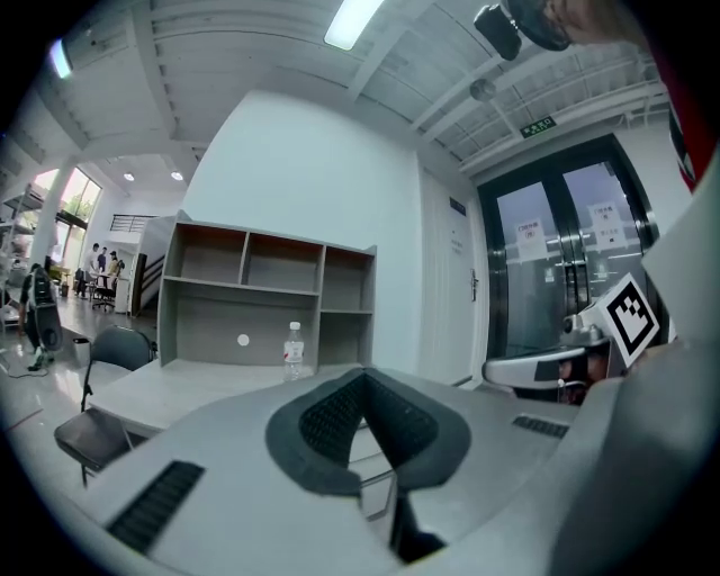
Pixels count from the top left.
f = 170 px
Need depth of the bottle located at (294, 349) from the camera. In mm, please.
Answer: Approximately 485 millimetres
Need depth of the point at (407, 269) from the camera. In mm, please.
Answer: Approximately 1066 millimetres
Need depth of the point at (259, 341) from the camera. In mm, please.
Answer: Approximately 646 millimetres
Need depth of the point at (417, 267) from the camera. In mm, please.
Answer: Approximately 1102 millimetres
